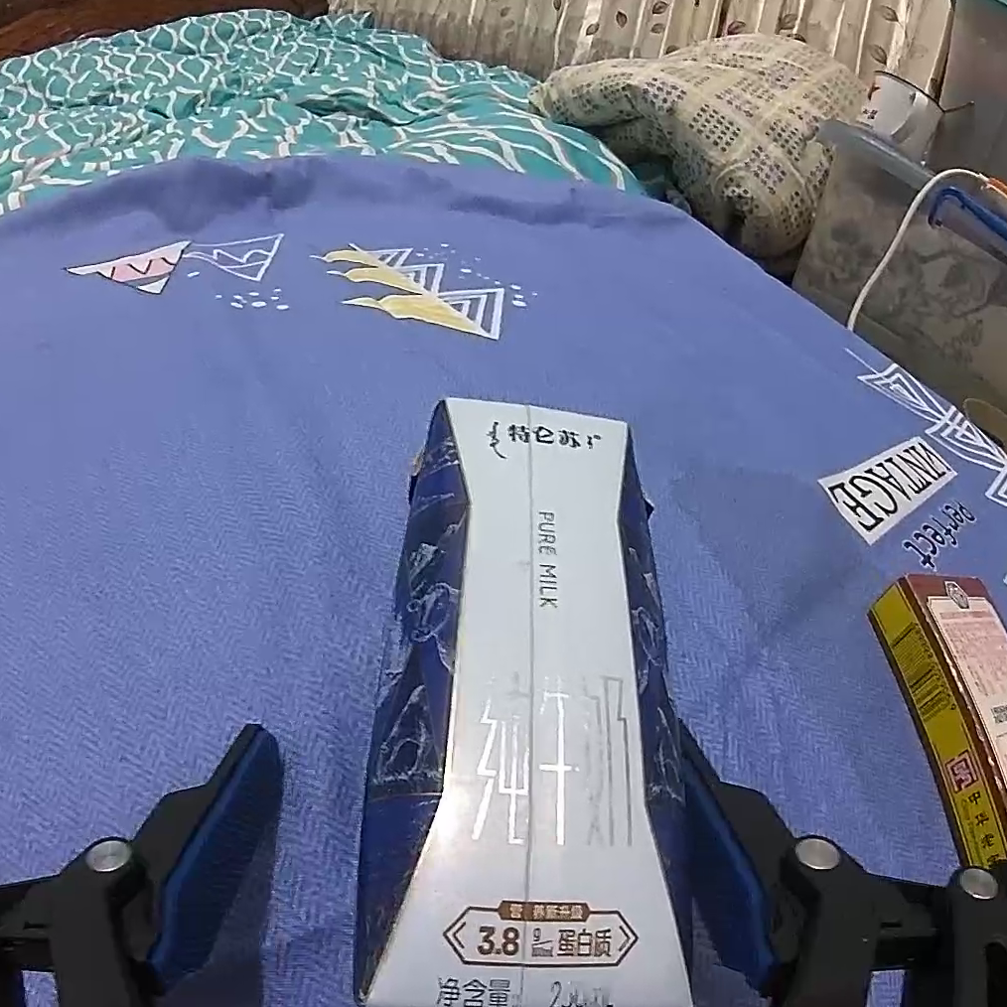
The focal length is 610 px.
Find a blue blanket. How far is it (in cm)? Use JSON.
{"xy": [65, 512], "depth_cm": 15.8}
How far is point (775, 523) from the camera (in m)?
0.206
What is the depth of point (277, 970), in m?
0.095
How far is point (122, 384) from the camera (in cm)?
20.5
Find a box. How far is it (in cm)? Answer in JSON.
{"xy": [522, 831], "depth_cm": 7.6}
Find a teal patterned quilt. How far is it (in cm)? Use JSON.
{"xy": [252, 82], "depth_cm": 95.1}
